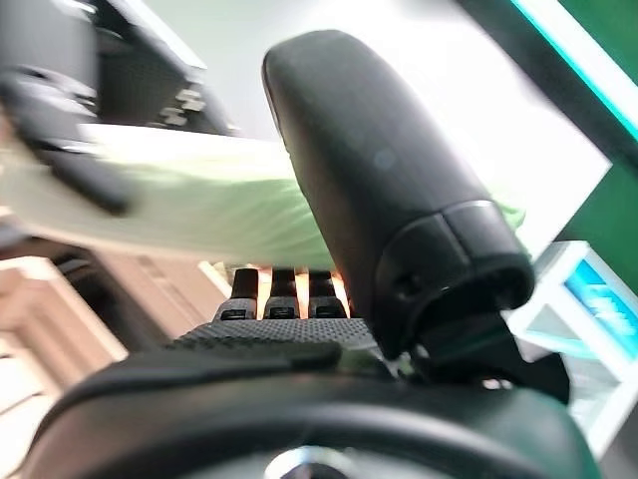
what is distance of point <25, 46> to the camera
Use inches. 5.5 inches
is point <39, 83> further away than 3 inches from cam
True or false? true
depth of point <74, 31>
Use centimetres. 16.1 centimetres
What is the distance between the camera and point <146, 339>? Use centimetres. 45.6 centimetres
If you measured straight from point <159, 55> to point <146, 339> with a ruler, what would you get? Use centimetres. 40.7 centimetres
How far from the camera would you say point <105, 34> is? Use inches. 7.5 inches
